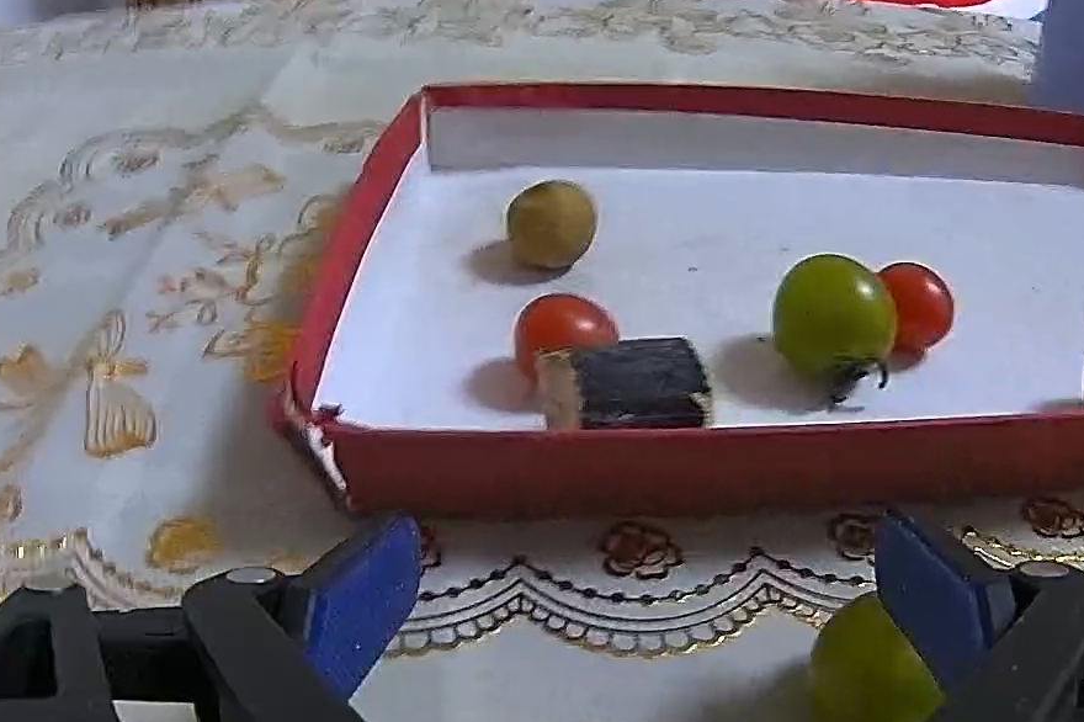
- Looking at the picture, is the green fruit at (832, 309) down or up from the shallow red-rimmed white tray at (716, 187)? Just say which.
= down
- From what you can see, is the tan round fruit at (551, 221) too wide to fit between fingers opened to 2 in?
= No
- To end up at the shallow red-rimmed white tray at (716, 187), does the green fruit at (832, 309) have to move farther from the camera or closer to it?
= farther
- Where the green fruit at (832, 309) is the reference, is the tan round fruit at (551, 221) right or left of it in the photo?
= left
